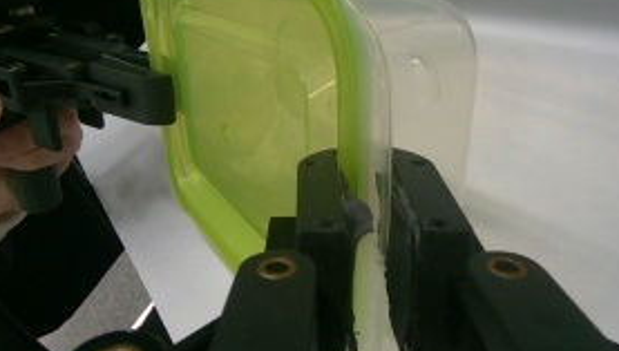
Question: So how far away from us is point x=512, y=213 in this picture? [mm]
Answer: 169

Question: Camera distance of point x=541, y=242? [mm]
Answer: 157

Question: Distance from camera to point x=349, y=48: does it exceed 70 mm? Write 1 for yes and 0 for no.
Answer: 1

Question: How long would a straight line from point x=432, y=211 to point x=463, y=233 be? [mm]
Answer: 7

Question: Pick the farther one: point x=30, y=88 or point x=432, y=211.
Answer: point x=30, y=88

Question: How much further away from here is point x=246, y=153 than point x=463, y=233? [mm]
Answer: 131

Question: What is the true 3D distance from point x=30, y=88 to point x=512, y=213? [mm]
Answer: 205

